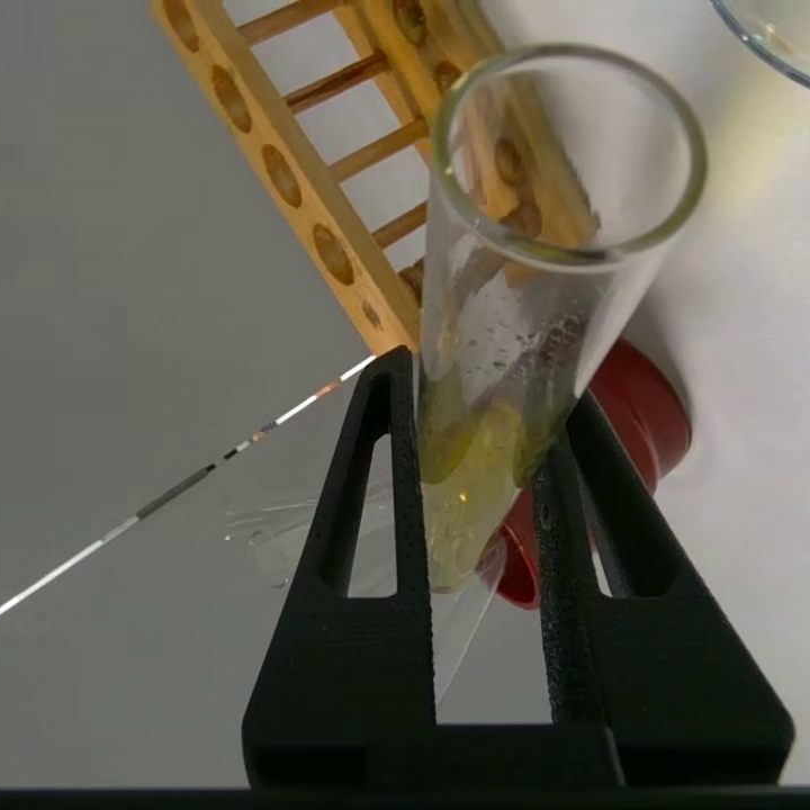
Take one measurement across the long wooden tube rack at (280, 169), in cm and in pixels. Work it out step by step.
Actual size ≈ 9.4 cm
Opposite edges: (266, 187), (498, 38)
Size in the image = √((498 - 266)² + (187 - 38)²) = 276 px
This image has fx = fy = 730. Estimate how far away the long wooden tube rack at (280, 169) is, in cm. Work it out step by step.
Distance = focal length × actual size / size in the image = 730 × 9.4 / 276 = 24.9 cm
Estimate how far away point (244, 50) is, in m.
0.218
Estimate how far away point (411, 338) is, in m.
0.227
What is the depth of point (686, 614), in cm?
7.8
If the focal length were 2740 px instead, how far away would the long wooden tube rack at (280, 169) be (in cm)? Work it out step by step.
Distance = focal length × actual size / size in the image = 2740 × 9.4 / 276 = 93.3 cm
